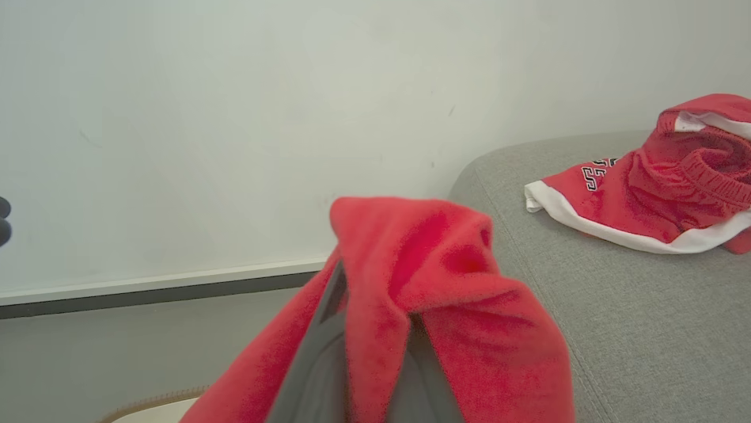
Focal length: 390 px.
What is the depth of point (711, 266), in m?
0.31
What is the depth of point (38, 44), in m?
0.53
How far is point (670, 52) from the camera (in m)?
0.60
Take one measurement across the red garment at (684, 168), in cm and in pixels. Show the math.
True size ≈ 13.2 cm
Opposite edges: (684, 104), (684, 253)
Apparent size = 253 − 104 = 149 px
